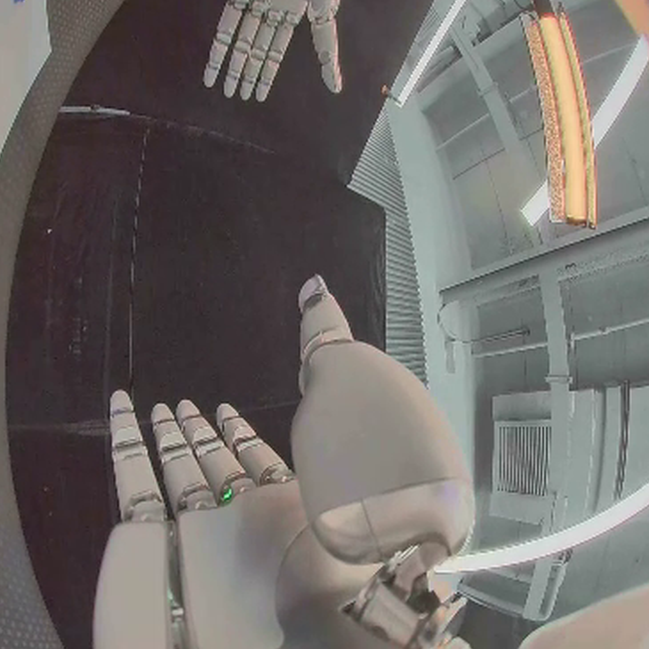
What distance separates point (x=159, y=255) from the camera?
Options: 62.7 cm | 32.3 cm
62.7 cm
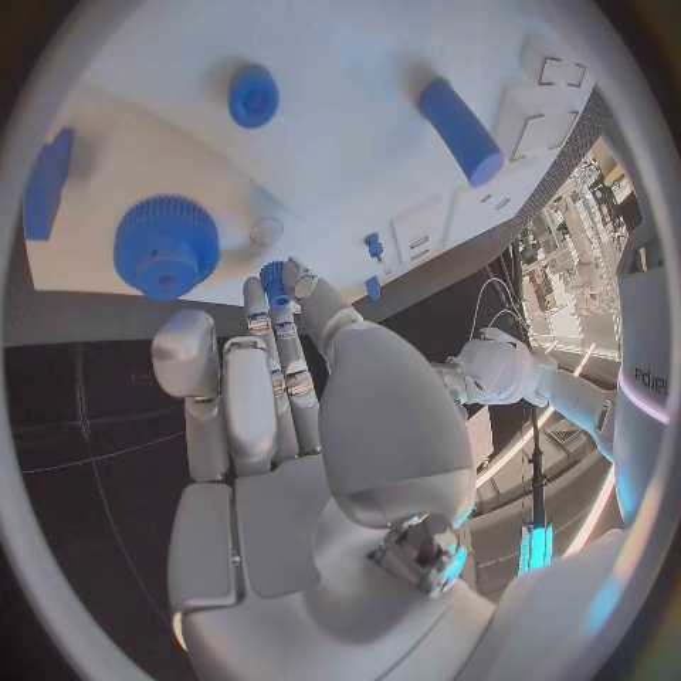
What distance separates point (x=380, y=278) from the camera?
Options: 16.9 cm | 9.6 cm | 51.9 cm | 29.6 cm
29.6 cm
